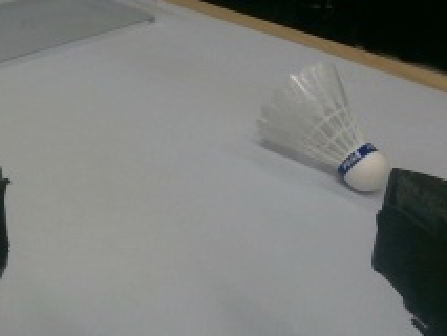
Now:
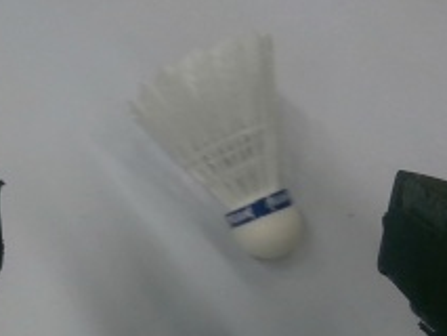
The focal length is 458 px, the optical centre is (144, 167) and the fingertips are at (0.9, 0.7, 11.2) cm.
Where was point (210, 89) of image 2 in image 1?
[307, 94]
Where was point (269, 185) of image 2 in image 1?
[359, 142]
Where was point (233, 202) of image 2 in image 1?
[339, 158]
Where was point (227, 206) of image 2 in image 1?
[336, 162]
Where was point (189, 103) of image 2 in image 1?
[296, 106]
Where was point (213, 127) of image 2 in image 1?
[314, 115]
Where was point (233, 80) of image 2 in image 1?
[319, 86]
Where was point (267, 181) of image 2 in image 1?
[357, 140]
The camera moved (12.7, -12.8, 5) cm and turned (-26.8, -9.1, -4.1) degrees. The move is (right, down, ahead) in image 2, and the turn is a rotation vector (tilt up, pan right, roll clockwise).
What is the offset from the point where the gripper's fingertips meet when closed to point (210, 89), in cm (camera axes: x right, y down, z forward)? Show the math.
Same point in image 1: (307, 94)
Lens distortion: small
Corrected for the turn = (307, 94) rotated by (26.8, 9.1, 4.1) degrees = (460, -163)
Parallax in y = -163 - 89 = -252 px
Pixels from centre = -163 - 167 = -330 px
Depth = (focal length · move down - pixels from centre · move ahead) / parallax = (458 · (-12.8) - (-330) · 5) / (-252) = (-5862.4 - (-1650)) / (-252) = -4212.4 / (-252) = 16.7 cm
Right of the camera = (x - centre x) · depth / focal length = (210 - 144) · 16.7 / 458 = 2.4 cm
Down from the camera = (y - centre y) · depth / focal length = (89 - 167) · 16.7 / 458 = -2.8 cm
Offset = (right, down, depth) - fingertips = (2.4, -2.8, 16.7) - (0.9, 0.7, 11.2) = (1.5, -3.5, 5.5) cm
Between the fingers? no
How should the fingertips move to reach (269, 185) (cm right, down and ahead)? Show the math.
Same point in image 1: (359, 142)
Lens distortion: small
Corrected for the turn = (359, 142) rotated by (26.8, 9.1, 4.1) degrees = (510, -89)
Parallax in y = -89 - 185 = -274 px
Pixels from centre = -89 - 167 = -256 px
Depth = (focal length · move down - pixels from centre · move ahead) / parallax = (458 · (-12.8) - (-256) · 5) / (-274) = (-5862.4 - (-1280)) / (-274) = -4582.4 / (-274) = 16.7 cm
Right of the camera = (x - centre x) · depth / focal length = (269 - 144) · 16.7 / 458 = 4.6 cm
Down from the camera = (y - centre y) · depth / focal length = (185 - 167) · 16.7 / 458 = 0.7 cm
Offset = (right, down, depth) - fingertips = (4.6, 0.7, 16.7) - (0.9, 0.7, 11.2) = (3.7, 0.0, 5.5) cm
Between the fingers? no
